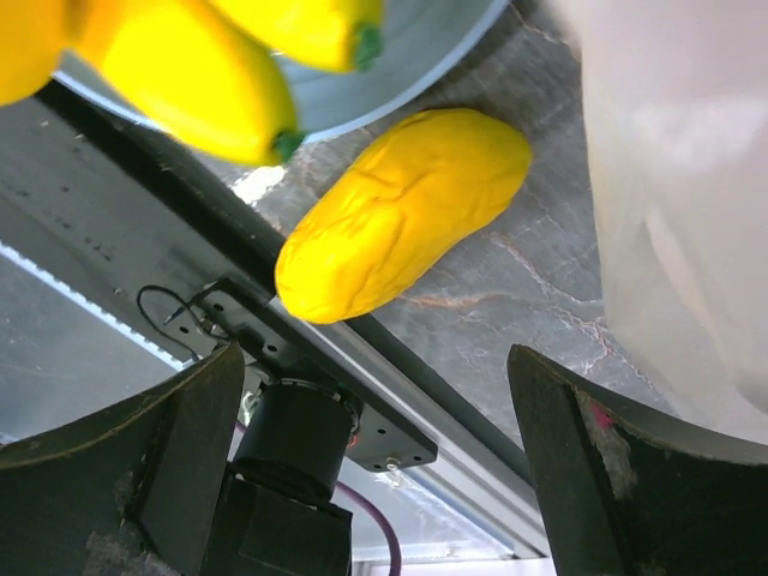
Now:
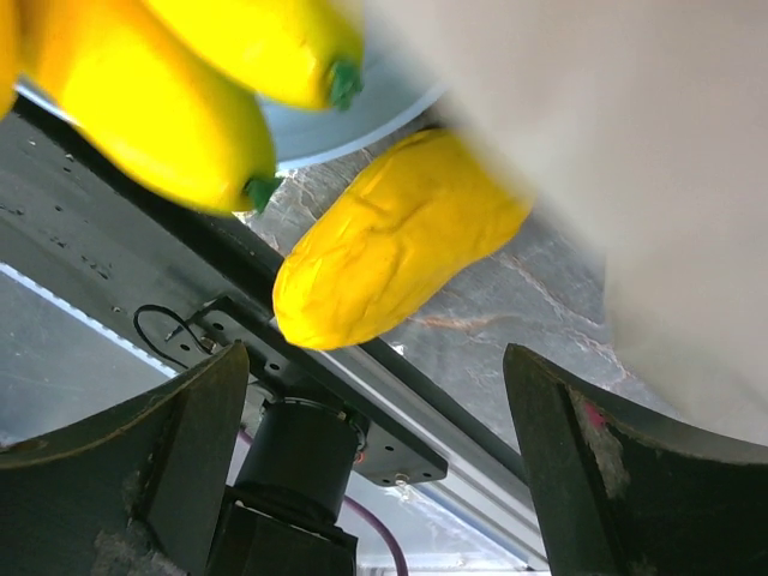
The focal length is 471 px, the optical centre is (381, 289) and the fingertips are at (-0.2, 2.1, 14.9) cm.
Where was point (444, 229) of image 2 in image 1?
[443, 198]
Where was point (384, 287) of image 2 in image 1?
[385, 256]
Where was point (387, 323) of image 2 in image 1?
[386, 294]
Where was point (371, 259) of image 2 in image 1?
[374, 228]
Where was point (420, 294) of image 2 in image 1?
[418, 265]
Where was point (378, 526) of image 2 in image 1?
[371, 510]
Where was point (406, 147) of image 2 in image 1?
[407, 125]
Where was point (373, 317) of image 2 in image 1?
[374, 287]
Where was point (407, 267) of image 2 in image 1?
[408, 235]
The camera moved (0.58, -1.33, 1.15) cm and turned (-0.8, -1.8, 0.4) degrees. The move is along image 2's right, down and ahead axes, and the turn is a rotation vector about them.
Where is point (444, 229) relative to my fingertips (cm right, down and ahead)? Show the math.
Match in image 1: (443, 198)
Lens distortion: small
With the camera's turn undone = (443, 198) rotated by (0.8, 1.8, -0.4) degrees = (458, 190)
Shift in y = 190 - 229 = -39 px
Pixels from centre = 190 - 289 = -99 px
Depth = (focal length · move down - pixels from centre · move ahead) / shift = (471 · (-1.33) - (-99) · 1.15) / (-39) = (-626.43 - (-113.85)) / (-39) = -512.58 / (-39) = 13.1 cm
Right of the camera = (x - centre x) · depth / focal length = (444 - 381) · 13.1 / 471 = 1.8 cm
Down from the camera = (y - centre y) · depth / focal length = (229 - 289) · 13.1 / 471 = -1.7 cm
From the fingertips = (right, down, depth) - fingertips = (1.8, -1.7, 13.1) - (-0.2, 2.1, 14.9) = (2.0, -3.8, -1.8) cm
Is that point where the fingertips would close? no
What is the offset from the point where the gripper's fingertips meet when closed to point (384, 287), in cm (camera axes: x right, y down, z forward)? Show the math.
Match in image 1: (385, 256)
Lens distortion: small
With the camera's turn undone = (385, 256) rotated by (0.8, 1.8, -0.4) degrees = (400, 249)
Shift in y = 249 - 287 = -38 px
Pixels from centre = 249 - 289 = -40 px
Depth = (focal length · move down - pixels from centre · move ahead) / shift = (471 · (-1.33) - (-40) · 1.15) / (-38) = (-626.43 - (-46)) / (-38) = -580.43 / (-38) = 15.3 cm
Right of the camera = (x - centre x) · depth / focal length = (384 - 381) · 15.3 / 471 = 0.1 cm
Down from the camera = (y - centre y) · depth / focal length = (287 - 289) · 15.3 / 471 = -0.1 cm
From the fingertips = (right, down, depth) - fingertips = (0.1, -0.1, 15.3) - (-0.2, 2.1, 14.9) = (0.3, -2.2, 0.4) cm
Is that point where the fingertips would close? no
